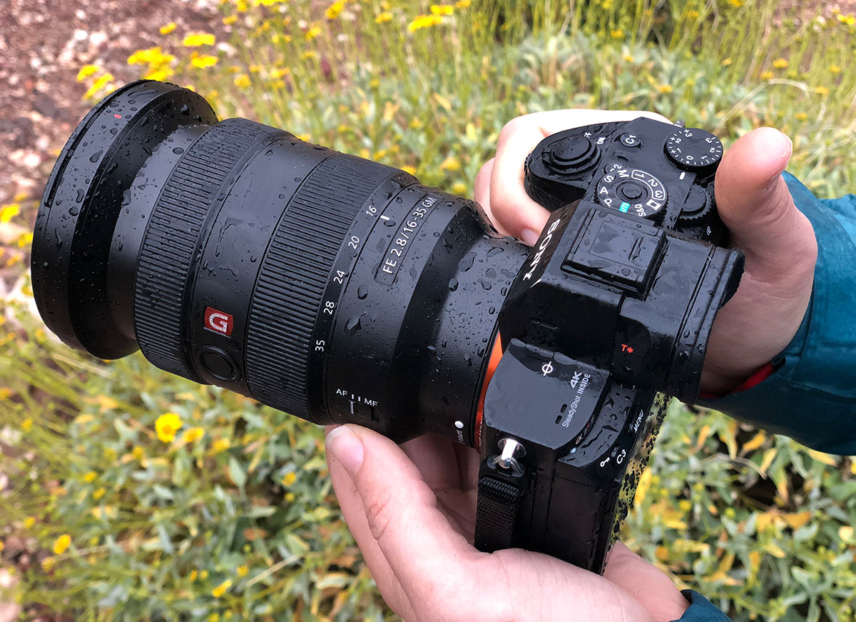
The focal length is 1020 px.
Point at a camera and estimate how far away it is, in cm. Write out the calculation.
Location: (401, 291)
Edges: (42, 214), (699, 358)
Apparent span = sqrt((699 - 42)^2 + (358 - 214)^2) = 673 px
True span ≈ 18.0 cm
Depth = focal length * true span / apparent span = 1020 * 18.0 / 673 = 27.3 cm
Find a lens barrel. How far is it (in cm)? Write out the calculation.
Location: (268, 266)
Edges: (46, 190), (493, 341)
Apparent span = sqrt((493 - 46)^2 + (341 - 190)^2) = 472 px
True span ≈ 12.9 cm
Depth = focal length * true span / apparent span = 1020 * 12.9 / 472 = 27.9 cm
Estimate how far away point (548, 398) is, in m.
0.242
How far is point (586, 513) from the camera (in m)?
0.244
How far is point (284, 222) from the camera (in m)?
0.274
